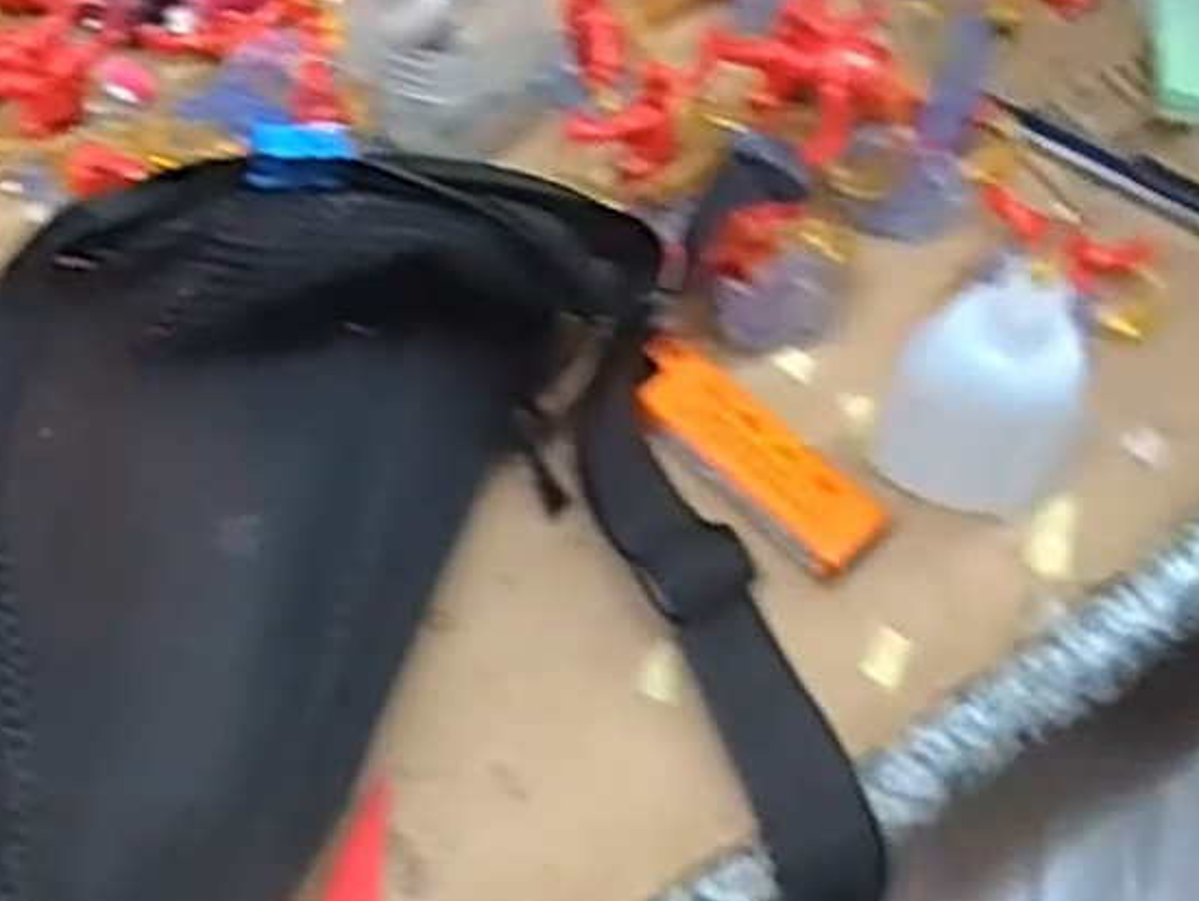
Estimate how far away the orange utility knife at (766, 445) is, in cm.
41.0
